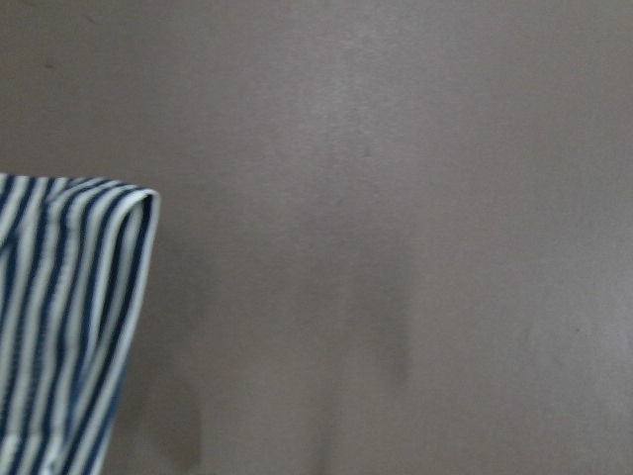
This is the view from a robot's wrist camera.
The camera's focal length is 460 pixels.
Prompt: Could you estimate how far the spot at (x=25, y=332) is from the camera? Give it in inches. Roughly is fine. Return JSON.
Response: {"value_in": 5}

Prompt: What's the camera depth reading for the spot at (x=493, y=187)? Give it in inches. Roughly is fine. Return JSON.
Response: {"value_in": 8}

Prompt: Tell me the distance from the viewpoint to the spot at (x=428, y=336). Give it in inches. Roughly is fine. Return JSON.
Response: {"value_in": 8}

Prompt: Roughly how much farther back than the spot at (x=95, y=392) is the spot at (x=178, y=41)? Give it in inches. Roughly is fine. Return JSON.
Response: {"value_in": 1}

